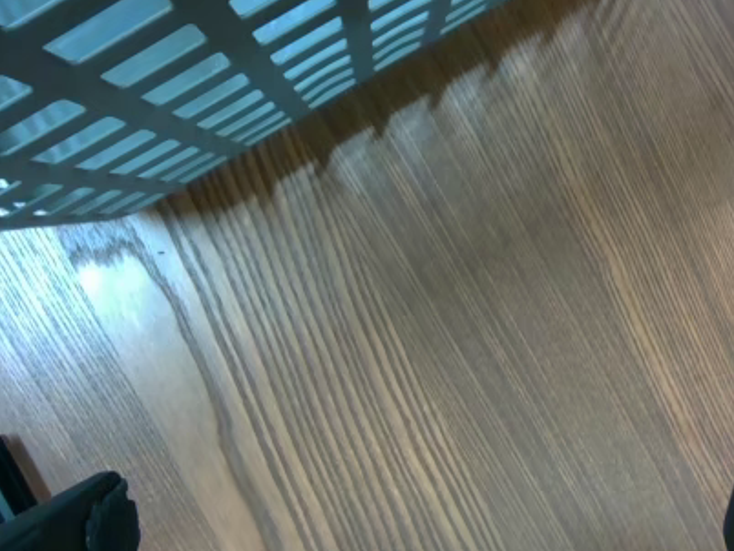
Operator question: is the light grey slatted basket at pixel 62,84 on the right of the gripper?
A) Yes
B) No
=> B)
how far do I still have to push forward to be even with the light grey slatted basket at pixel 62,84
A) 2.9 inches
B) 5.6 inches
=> A)
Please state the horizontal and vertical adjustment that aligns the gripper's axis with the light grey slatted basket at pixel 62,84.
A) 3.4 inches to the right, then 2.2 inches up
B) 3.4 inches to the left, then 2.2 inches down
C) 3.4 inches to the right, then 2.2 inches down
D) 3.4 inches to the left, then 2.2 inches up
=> D)
